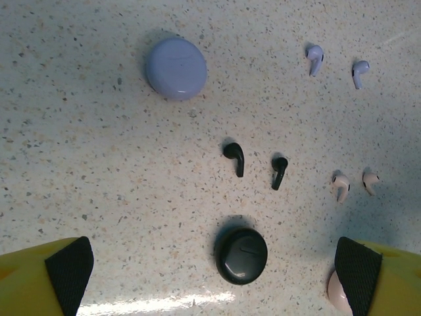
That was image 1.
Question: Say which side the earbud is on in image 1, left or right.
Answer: right

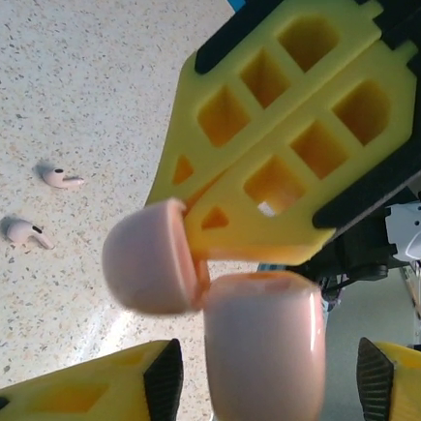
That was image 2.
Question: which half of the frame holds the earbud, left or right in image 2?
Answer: left

